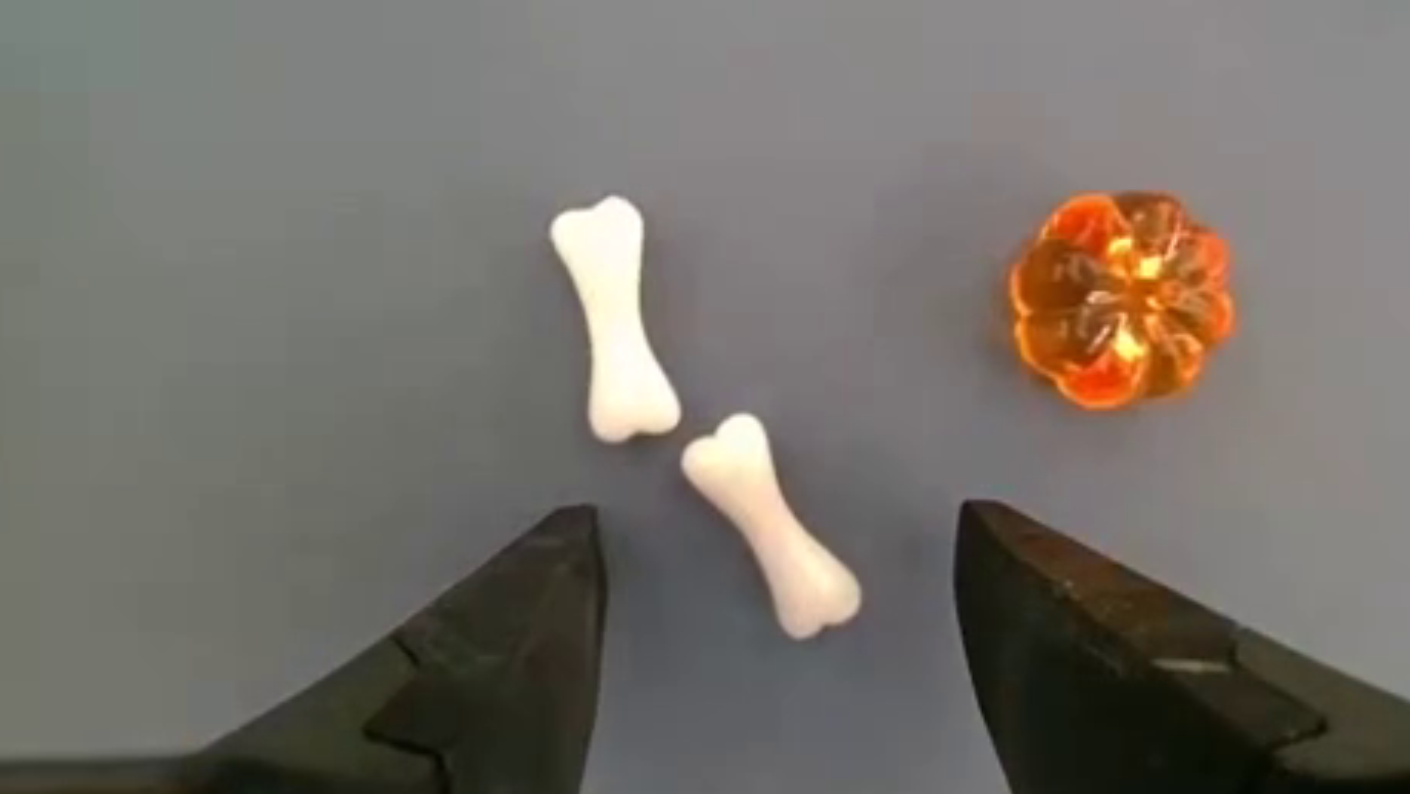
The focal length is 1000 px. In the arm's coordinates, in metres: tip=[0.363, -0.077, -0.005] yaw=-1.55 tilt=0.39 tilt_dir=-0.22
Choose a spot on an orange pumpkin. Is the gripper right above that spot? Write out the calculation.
Orange pumpkin: pixel (1120, 298)
Going straight down, the gripper lands at: (767, 564)
Offset right in the picture ~ 0.037 m
Offset up in the picture ~ 0.029 m
Picture right, in the arm's axes = (cos(yaw), sin(yaw)) = (cos(-1.55), sin(-1.55)) = (0.021, -1.000)
Picture up, in the arm's axes = (-sin(yaw), cos(yaw)) = (1.000, 0.021)
Move = offset right * picture right + offset up * picture up = 0.037 * (0.021, -1.000) + 0.029 * (1.000, 0.021) = (0.030, -0.036) m
New position = tip + move = (0.363, -0.077) + (0.030, -0.036) = (0.393, -0.113) m
Distance to move = sqrt(0.030**2 + (-0.036)**2) = 0.047 m
Lined up (within 0.02 m)? 0.047 >= 0.02, so no
